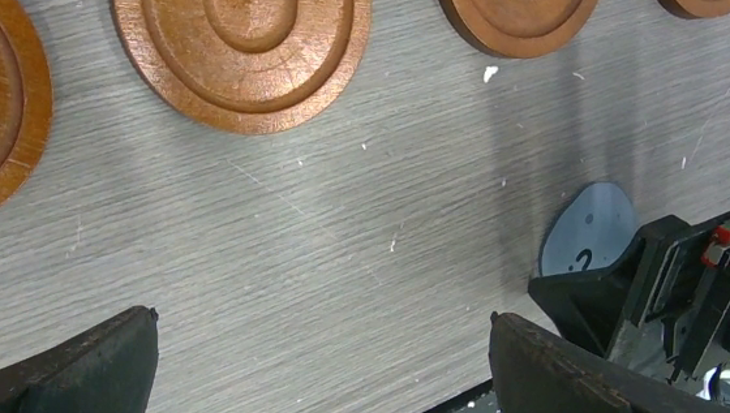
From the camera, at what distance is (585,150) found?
0.358m

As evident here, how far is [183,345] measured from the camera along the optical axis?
26.3 centimetres

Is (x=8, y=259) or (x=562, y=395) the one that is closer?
(x=562, y=395)

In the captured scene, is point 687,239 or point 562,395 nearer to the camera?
point 562,395

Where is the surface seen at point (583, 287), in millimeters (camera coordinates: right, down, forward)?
(118, 44, 310)

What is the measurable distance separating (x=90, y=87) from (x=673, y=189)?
377 millimetres

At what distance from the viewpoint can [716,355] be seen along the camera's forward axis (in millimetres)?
283

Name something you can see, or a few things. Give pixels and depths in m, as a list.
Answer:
- light-blue coaster [592,227]: 0.376 m

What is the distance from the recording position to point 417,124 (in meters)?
0.297

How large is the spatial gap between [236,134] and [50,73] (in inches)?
3.05

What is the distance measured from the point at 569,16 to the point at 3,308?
0.310m

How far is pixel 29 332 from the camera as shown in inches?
8.97

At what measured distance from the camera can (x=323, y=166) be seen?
0.277 m

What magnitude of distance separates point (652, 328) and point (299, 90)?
0.205m

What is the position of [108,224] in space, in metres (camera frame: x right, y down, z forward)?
(-0.110, 0.008, 0.235)

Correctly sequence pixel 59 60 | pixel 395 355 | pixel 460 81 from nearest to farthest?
pixel 59 60, pixel 460 81, pixel 395 355

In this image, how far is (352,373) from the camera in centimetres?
31.3

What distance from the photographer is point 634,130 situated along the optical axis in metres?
0.375
